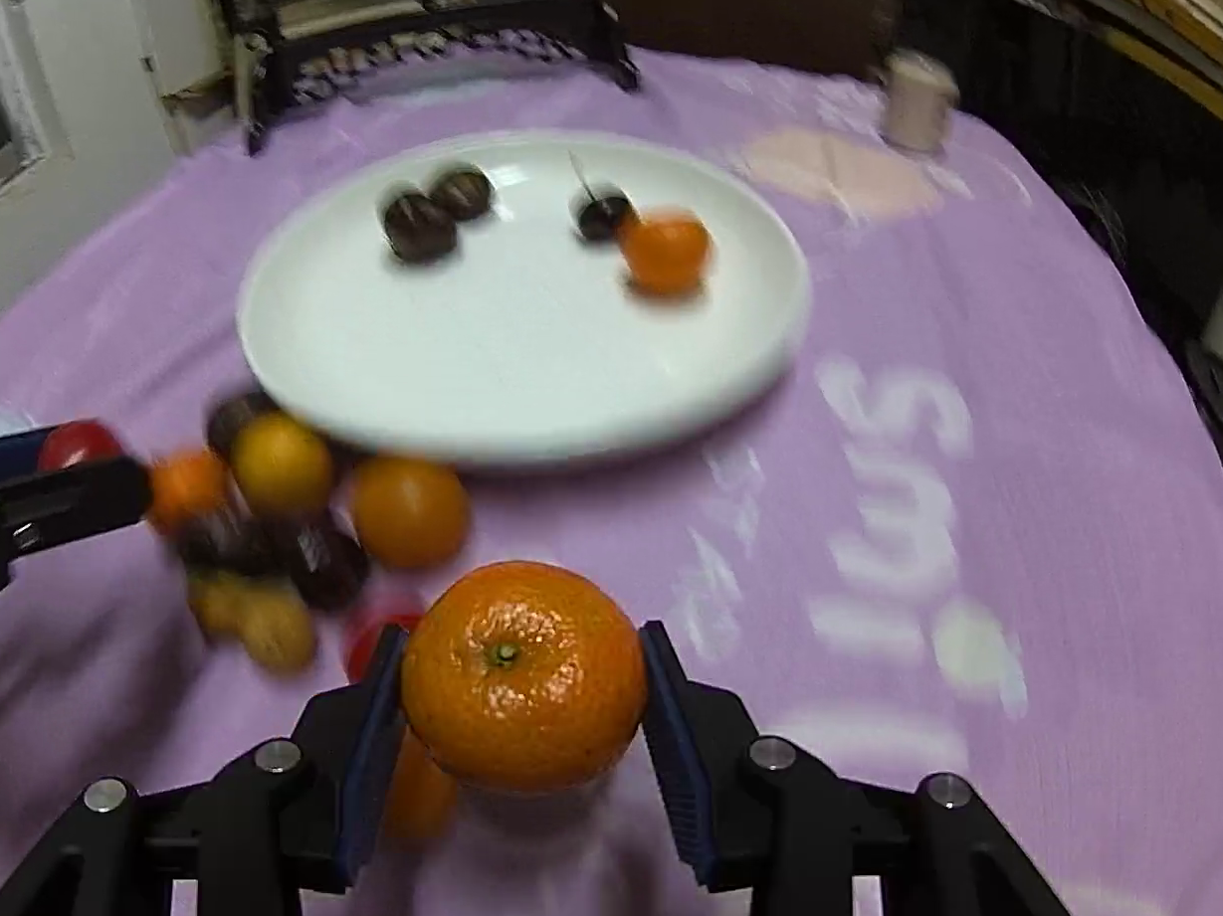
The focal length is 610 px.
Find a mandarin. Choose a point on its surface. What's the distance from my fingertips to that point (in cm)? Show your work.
Where the fingertips would meet: pixel (534, 652), depth: about 12.9 cm
Mandarin: pixel (524, 676), depth: about 9.3 cm
Forward = object depth - fingertip depth = 9.3 - 12.9 = -3.6 cm
Right of the fingertips: about -0.2 cm
Down from the fingertips: about -0.6 cm
Distance = sqrt(forward^2 + right^2 + down^2) = sqrt((-3.6)^2 + (-0.2)^2 + (-0.6)^2) = 3.7 cm
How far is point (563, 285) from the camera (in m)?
0.277
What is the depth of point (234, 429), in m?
0.218
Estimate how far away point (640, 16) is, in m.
0.920
